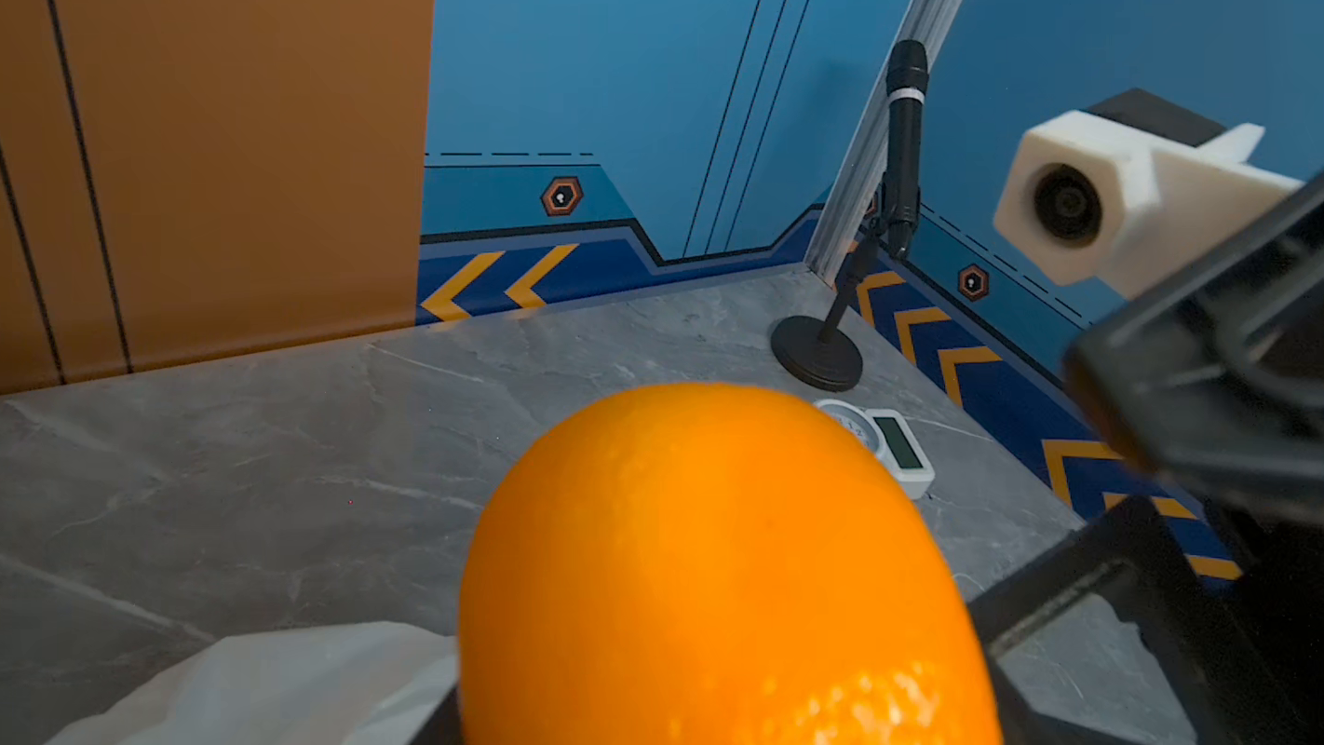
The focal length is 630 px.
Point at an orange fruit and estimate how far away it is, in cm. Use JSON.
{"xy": [722, 669], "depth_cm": 5.6}
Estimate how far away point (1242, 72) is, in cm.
59.9
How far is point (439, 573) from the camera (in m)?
0.419
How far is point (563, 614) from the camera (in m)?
0.061
